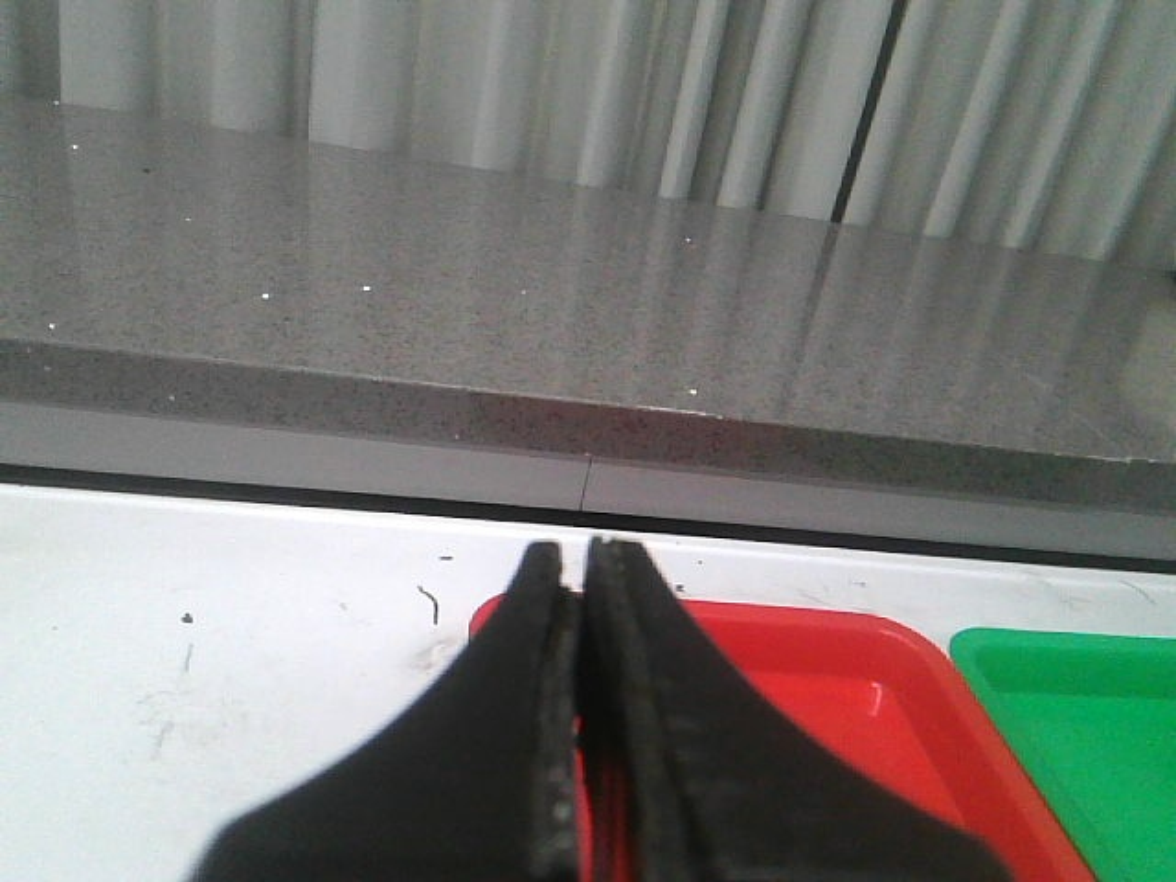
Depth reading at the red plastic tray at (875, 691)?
Approximately 50.5 cm.
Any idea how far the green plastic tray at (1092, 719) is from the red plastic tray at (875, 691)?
It's about 12.7 cm.
